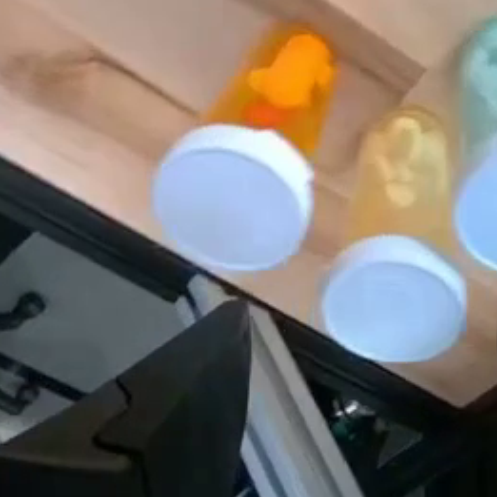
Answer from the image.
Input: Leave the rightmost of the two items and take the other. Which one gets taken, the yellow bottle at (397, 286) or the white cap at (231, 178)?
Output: the white cap
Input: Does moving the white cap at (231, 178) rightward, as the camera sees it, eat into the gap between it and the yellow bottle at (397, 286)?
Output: yes
